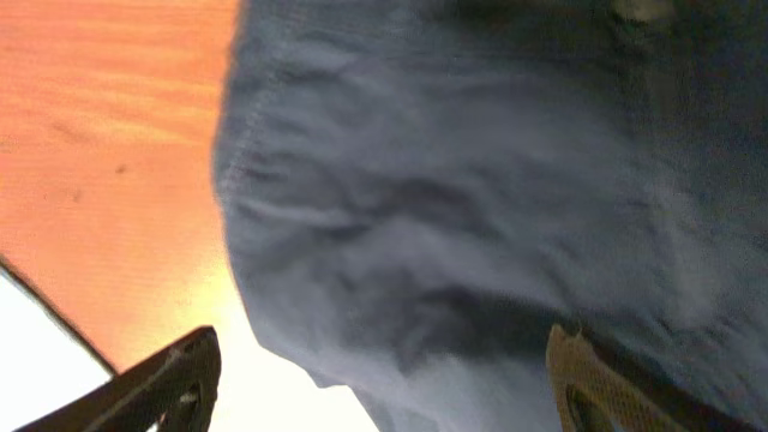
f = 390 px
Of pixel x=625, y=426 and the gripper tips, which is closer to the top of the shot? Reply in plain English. The gripper tips are nearer the top of the shot than pixel x=625, y=426.
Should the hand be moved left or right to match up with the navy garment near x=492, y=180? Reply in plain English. To grasp the navy garment near x=492, y=180, the jaws have to slide right.
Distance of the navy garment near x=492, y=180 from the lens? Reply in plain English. The camera depth at the navy garment near x=492, y=180 is 8.0 in.
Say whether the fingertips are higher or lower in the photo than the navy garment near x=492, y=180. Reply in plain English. The fingertips are lower in the photo.
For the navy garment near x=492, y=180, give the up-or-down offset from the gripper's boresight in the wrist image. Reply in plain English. In the end effector frame, the vertical misalignment between the approach axis and the navy garment near x=492, y=180 is 0.1 in up.
